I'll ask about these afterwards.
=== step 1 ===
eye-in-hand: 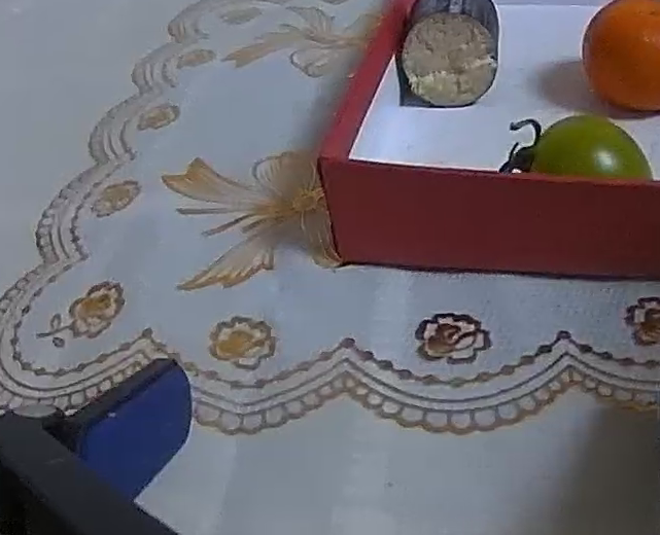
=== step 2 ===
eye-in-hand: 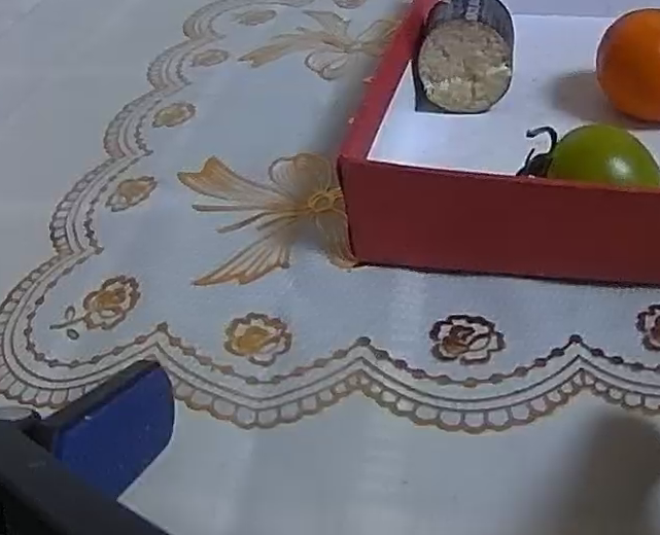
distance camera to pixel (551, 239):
188 mm
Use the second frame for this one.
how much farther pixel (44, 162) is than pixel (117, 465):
160 mm
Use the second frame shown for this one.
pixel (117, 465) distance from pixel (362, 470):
61 mm
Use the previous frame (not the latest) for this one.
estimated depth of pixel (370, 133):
237 mm
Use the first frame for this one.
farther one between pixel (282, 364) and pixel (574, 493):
pixel (282, 364)
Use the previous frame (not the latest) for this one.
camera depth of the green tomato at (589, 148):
183 mm
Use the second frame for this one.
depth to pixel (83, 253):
231 mm
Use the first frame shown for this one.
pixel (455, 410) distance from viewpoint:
169 mm
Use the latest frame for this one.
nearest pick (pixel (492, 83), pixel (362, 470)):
pixel (362, 470)
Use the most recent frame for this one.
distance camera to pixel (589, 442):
159 mm
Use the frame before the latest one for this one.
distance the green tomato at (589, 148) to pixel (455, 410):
73 mm
